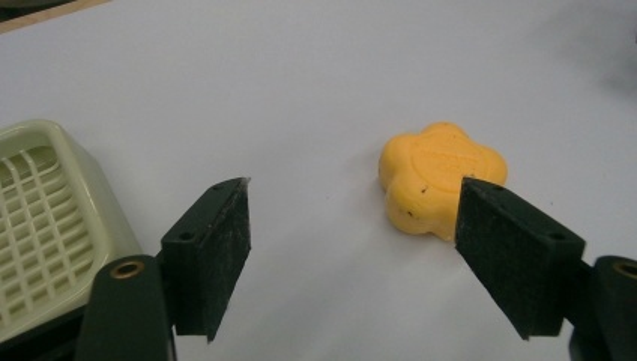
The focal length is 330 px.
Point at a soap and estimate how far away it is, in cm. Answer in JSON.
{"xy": [439, 175], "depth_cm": 15.8}
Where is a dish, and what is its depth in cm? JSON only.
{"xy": [41, 226], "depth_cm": 16.6}
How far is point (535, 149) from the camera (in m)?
0.212
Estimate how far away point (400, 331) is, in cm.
14.9
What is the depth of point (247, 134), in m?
0.219
